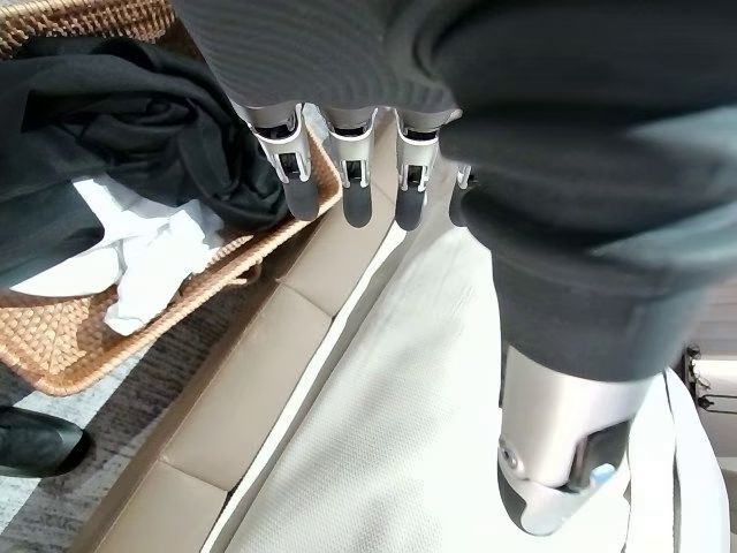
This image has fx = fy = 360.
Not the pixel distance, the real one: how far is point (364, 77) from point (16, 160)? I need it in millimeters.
around 401 mm
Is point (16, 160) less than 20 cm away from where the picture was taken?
no
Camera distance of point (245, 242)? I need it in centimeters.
around 49.2 cm
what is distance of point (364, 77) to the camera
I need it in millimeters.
around 71 mm
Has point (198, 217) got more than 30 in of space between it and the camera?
no
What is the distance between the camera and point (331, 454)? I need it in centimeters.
around 36.5 cm
